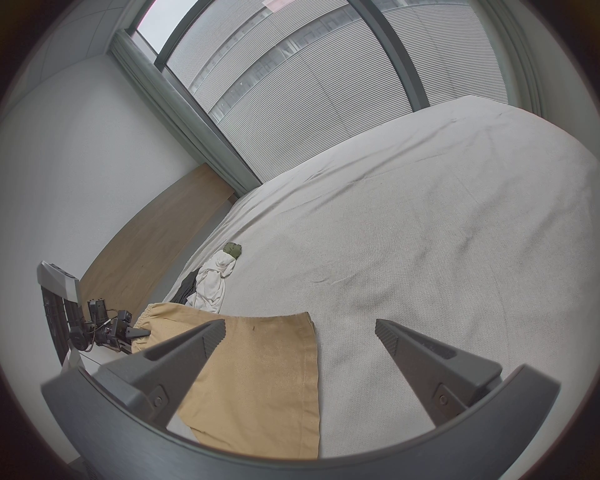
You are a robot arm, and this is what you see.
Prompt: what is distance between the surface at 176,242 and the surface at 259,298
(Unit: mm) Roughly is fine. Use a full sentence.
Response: From the surface at 176,242 to the surface at 259,298 it is 946 mm.

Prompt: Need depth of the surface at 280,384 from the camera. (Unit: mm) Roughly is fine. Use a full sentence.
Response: The z-distance from the camera to the surface at 280,384 is 181 mm.

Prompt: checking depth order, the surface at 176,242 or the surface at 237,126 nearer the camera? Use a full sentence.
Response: Of the surface at 176,242 and the surface at 237,126, nearest the camera position is the surface at 176,242.

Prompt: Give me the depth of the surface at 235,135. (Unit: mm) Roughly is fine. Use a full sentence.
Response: From where the picture was taken, the surface at 235,135 is about 1153 mm away.

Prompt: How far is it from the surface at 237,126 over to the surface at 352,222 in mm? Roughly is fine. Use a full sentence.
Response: The surface at 237,126 and the surface at 352,222 sit about 1326 mm from each other.

